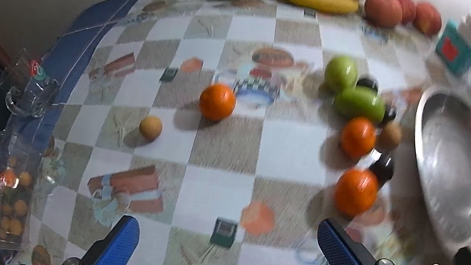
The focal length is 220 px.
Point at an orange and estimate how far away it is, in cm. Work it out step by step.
Location: (218, 99)
Endpoints: (200, 110), (233, 93)
Size in pixels = √((233 - 200)² + (110 - 93)²) = 37 px
True size ≈ 3.7 cm
Distance = focal length · true size / size in pixels = 220 · 3.7 / 37 = 22.0 cm
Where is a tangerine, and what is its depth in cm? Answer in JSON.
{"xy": [358, 139], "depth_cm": 17.1}
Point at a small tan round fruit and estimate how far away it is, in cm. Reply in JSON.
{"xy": [152, 125], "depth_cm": 20.5}
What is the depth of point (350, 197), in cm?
15.1
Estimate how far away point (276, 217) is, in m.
0.186
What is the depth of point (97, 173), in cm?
20.2
